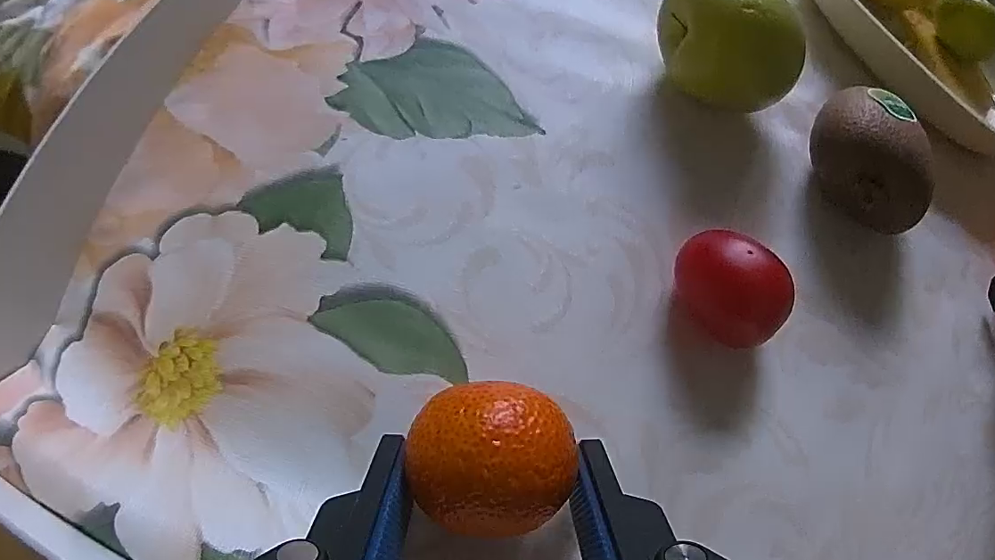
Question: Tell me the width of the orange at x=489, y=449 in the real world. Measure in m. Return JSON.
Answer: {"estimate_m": 0.033}

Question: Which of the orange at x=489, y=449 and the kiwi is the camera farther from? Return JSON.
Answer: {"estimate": "kiwi"}

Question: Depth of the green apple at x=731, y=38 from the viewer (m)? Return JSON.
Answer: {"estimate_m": 0.146}

